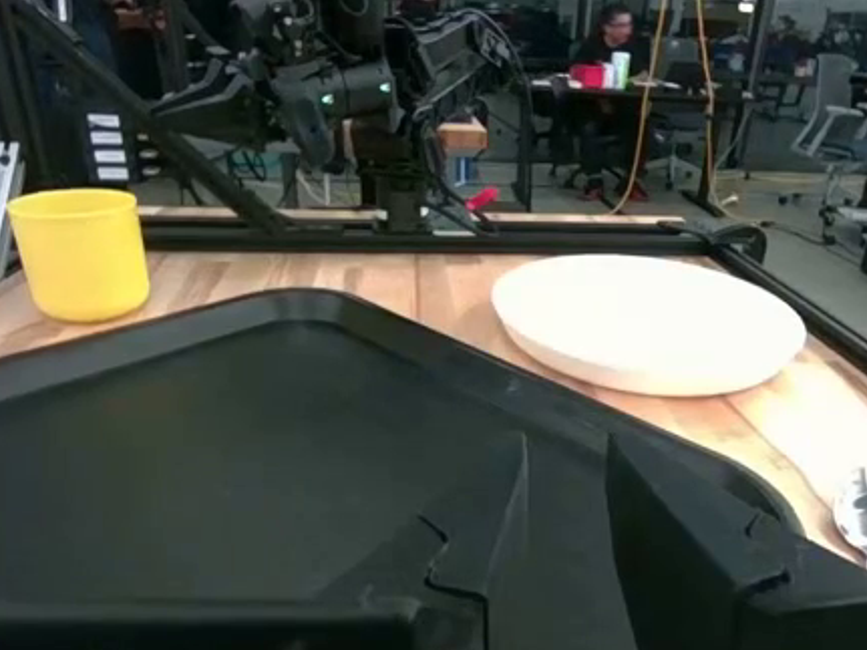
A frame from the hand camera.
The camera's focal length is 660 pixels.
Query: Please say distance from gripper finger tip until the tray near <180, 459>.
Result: 337 mm
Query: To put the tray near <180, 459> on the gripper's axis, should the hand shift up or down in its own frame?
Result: down
